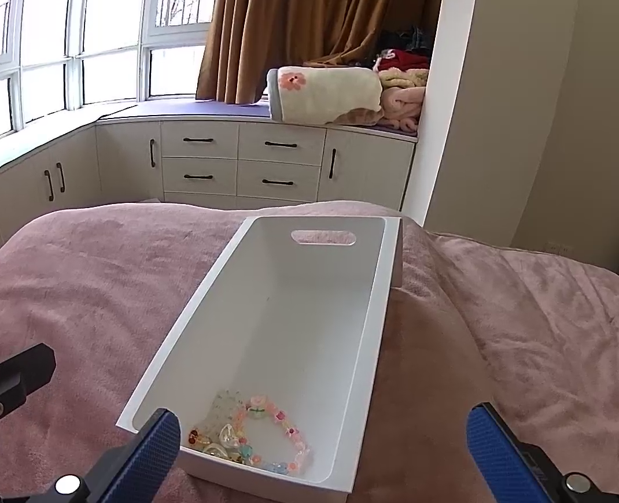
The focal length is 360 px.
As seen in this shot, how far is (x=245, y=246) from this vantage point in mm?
401

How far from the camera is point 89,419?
28.0cm

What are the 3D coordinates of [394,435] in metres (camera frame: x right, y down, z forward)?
(0.073, 0.156, 0.269)

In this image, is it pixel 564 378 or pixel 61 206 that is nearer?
pixel 564 378

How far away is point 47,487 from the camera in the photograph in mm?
208

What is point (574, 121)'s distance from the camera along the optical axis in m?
1.06

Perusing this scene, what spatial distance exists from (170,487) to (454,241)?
655mm

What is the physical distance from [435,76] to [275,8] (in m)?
0.92

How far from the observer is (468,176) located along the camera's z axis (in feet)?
3.64

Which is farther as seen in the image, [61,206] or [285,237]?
[61,206]

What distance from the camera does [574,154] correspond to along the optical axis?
1.13 metres

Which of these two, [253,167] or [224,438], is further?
[253,167]

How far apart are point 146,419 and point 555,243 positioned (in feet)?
5.47

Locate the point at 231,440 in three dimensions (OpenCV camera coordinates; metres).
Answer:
(-0.075, 0.173, 0.292)

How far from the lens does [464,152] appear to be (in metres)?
1.07

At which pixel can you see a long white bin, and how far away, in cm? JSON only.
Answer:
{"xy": [301, 280], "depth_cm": 46.0}

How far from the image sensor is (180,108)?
1521mm

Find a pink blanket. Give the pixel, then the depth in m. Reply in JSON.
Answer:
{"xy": [556, 384], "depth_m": 0.356}

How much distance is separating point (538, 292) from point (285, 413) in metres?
0.54
